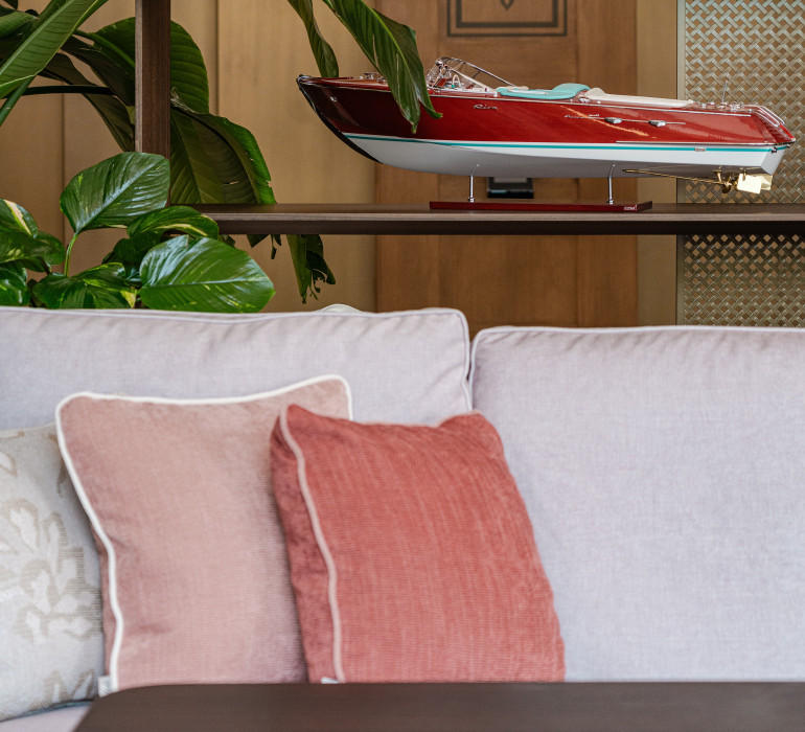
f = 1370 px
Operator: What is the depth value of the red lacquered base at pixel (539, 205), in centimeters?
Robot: 264.0 cm
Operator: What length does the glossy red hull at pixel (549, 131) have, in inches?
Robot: 37.8 in
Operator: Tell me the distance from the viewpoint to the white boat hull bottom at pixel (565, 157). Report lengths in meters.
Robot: 2.813 m
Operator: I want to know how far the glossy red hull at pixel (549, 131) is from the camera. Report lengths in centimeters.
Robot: 279.9 cm
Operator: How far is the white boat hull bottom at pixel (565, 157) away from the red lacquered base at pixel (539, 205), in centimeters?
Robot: 22.1 cm
